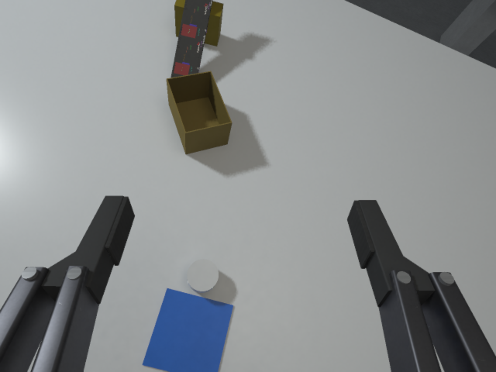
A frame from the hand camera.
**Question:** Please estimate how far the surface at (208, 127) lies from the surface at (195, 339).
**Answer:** Approximately 279 millimeters

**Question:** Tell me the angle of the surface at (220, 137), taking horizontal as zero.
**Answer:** Approximately 90 degrees

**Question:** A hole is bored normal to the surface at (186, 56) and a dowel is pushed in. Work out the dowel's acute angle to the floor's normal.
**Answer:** Approximately 28 degrees

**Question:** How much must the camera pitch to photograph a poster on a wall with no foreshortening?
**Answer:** Approximately 65 degrees

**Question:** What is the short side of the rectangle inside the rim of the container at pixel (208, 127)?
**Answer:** Approximately 66 millimeters

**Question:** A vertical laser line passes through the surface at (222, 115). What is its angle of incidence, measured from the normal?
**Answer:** Approximately 90 degrees

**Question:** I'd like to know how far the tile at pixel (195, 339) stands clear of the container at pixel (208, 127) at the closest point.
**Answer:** Approximately 198 millimeters

